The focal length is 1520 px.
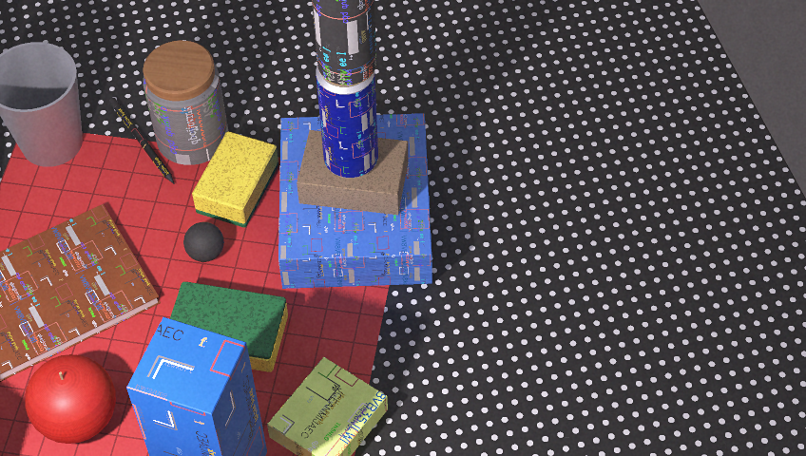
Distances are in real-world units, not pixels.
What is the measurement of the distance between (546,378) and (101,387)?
1.353 feet

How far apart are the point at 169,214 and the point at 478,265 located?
1.049ft

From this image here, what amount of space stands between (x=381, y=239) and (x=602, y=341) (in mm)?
233

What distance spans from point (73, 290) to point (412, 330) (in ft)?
1.09

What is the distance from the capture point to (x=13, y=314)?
1470 mm

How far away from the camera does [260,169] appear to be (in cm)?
153.9

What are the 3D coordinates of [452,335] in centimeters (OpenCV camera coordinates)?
(4.8, 10.4, 146.5)

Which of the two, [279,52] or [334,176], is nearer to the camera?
[334,176]

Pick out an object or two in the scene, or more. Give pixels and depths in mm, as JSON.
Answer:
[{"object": "sponge", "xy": [236, 317], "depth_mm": 1443}]

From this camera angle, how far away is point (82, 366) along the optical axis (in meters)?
1.37

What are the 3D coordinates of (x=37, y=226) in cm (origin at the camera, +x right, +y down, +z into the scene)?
(-37.1, -0.1, 154.5)

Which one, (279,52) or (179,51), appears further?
(279,52)

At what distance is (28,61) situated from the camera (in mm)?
1557

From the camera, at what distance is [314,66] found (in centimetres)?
166.2

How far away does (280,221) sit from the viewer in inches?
58.27

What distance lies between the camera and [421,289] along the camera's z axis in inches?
58.89

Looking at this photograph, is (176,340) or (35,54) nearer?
(176,340)

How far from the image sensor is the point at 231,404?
48.87 inches
